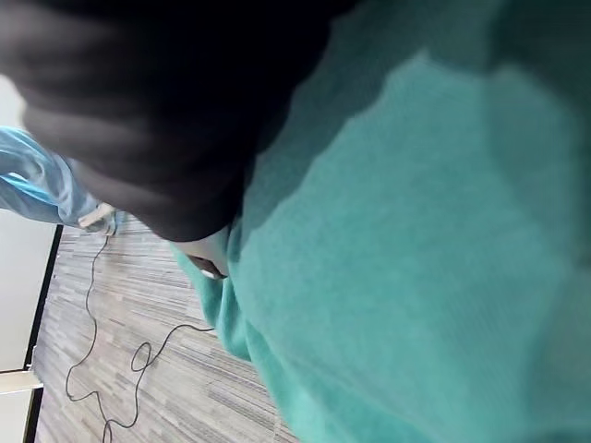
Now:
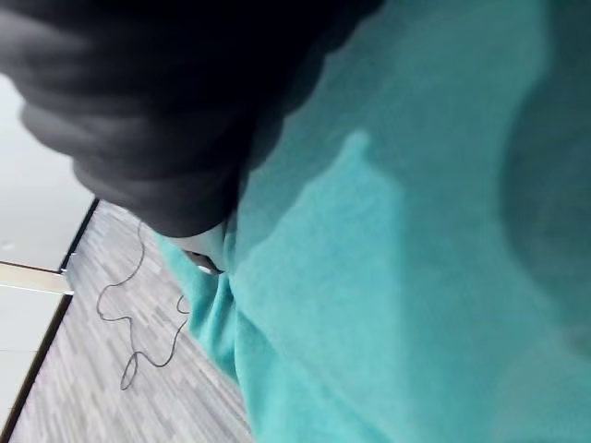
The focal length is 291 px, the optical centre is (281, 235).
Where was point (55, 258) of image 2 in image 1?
[19, 357]
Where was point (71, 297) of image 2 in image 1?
[42, 390]
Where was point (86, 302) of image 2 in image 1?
[56, 389]
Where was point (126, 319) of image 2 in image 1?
[94, 394]
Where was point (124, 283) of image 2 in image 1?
[85, 360]
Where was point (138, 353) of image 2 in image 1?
[110, 421]
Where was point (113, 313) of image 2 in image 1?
[81, 392]
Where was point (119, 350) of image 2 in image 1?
[94, 424]
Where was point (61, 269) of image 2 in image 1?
[26, 365]
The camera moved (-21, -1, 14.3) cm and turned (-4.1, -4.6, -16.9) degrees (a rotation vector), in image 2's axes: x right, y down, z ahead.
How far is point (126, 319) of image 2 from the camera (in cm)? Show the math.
Same point in image 1: (94, 394)
Lens distortion: small
Corrected for the turn = (94, 394) rotated by (4.1, 4.6, 16.9) degrees = (98, 309)
Disparity in x = 98 - 126 = -28 px
Pixels from centre = 98 - 281 = -183 px
Depth = (focal length · move right - pixels from centre · move ahead) / disparity = (291 · (-21) - (-183) · 14.3) / (-28) = (-6111 - (-2616.9)) / (-28) = -3494.1 / (-28) = 124.8 cm
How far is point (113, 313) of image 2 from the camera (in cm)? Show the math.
Same point in image 1: (81, 392)
Lens distortion: small
Corrected for the turn = (81, 392) rotated by (4.1, 4.6, 16.9) degrees = (88, 303)
Disparity in x = 88 - 113 = -25 px
Pixels from centre = 88 - 281 = -193 px
Depth = (focal length · move right - pixels from centre · move ahead) / disparity = (291 · (-21) - (-193) · 14.3) / (-25) = (-6111 - (-2759.9)) / (-25) = -3351.1 / (-25) = 134.0 cm
